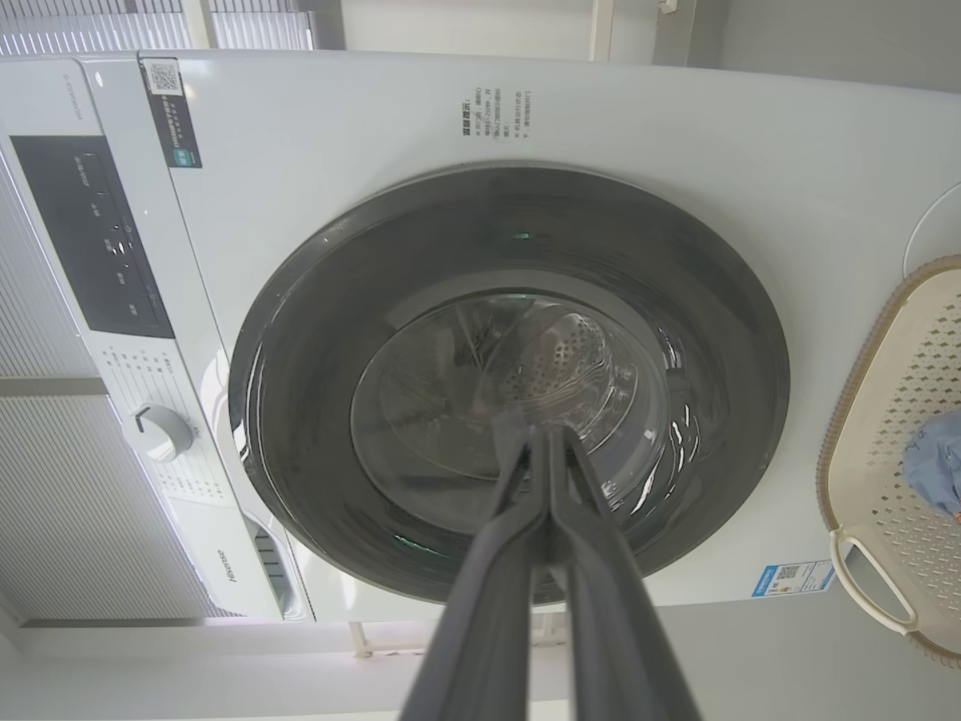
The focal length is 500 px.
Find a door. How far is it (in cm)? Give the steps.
Pixel: (716, 331)
Opposite edges: (235, 413), (784, 341)
Apparent size = √((784 − 235)² + (413 − 341)²) = 554 px
Real size ≈ 42.3 cm
Distance = focal length × real size ÷ apparent size = 500 × 42.3 ÷ 554 = 38.2 cm
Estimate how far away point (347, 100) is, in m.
0.309
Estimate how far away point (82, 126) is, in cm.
30.4
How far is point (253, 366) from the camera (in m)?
0.352
